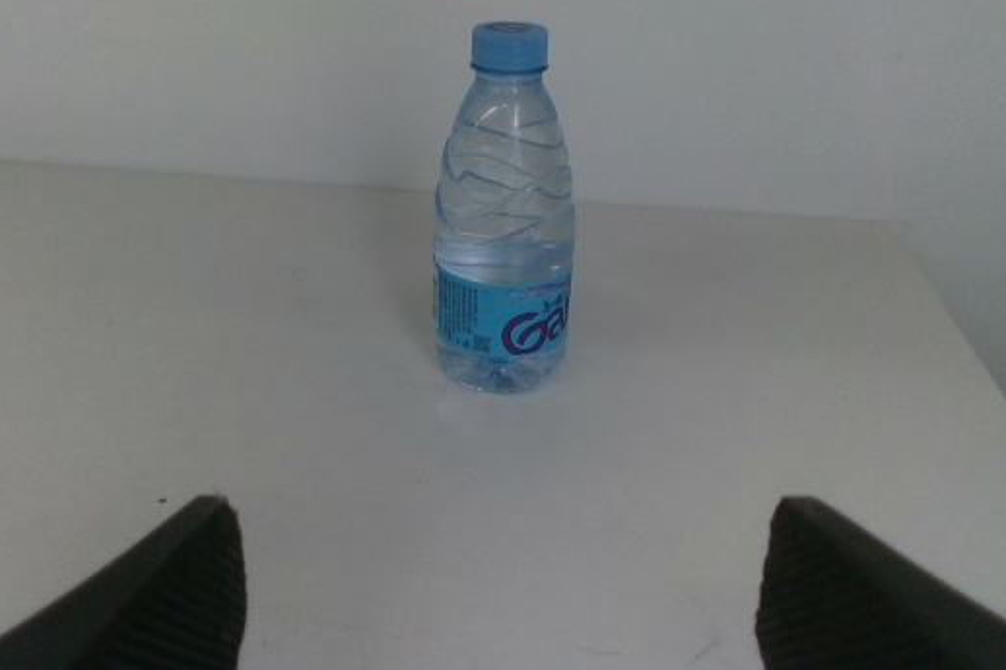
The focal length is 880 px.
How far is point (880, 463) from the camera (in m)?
0.386
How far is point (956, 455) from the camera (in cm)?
39.2
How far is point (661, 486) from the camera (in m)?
0.370
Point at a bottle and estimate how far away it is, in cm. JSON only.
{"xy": [503, 241], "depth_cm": 38.2}
